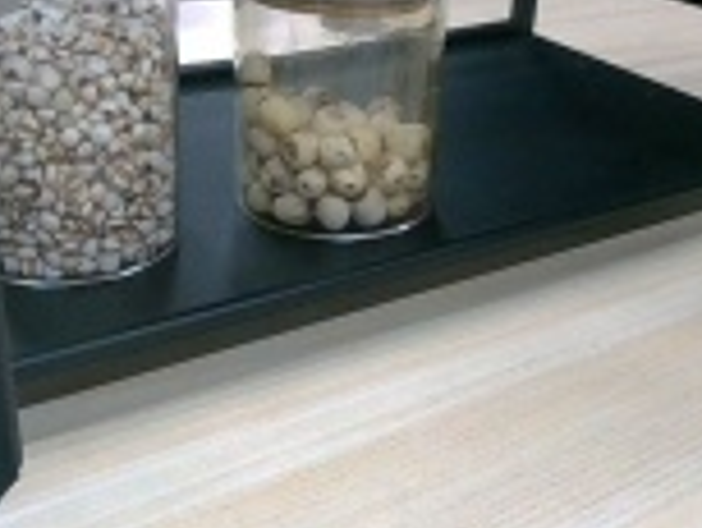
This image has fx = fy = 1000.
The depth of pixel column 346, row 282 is 29 cm.
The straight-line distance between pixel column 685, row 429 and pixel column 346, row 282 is 10 cm.
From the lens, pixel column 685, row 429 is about 26 cm away.
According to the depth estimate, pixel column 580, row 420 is 26 cm from the camera.
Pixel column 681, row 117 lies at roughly 47 cm from the camera.
